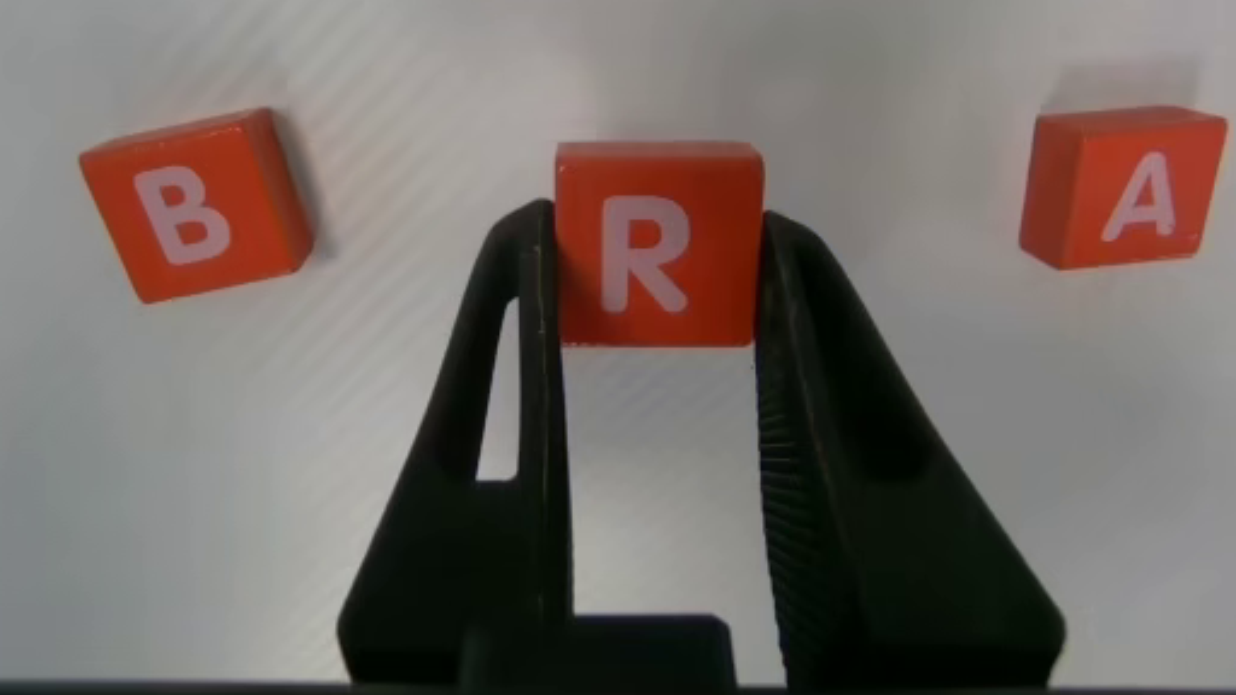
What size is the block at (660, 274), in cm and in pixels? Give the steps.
True size ≈ 3.1 cm
Opposite edges: (660, 143), (660, 346)
Size in the image = 346 - 143 = 203 px
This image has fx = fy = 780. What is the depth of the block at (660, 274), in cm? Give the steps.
Distance from the camera = focal length · true size / size in the image = 780 · 3.1 / 203 = 11.9 cm
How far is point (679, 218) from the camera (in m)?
0.116
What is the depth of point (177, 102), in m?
0.145
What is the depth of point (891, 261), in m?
0.169
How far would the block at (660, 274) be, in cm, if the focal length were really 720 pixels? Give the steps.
Distance from the camera = focal length · true size / size in the image = 720 · 3.1 / 203 = 11.0 cm
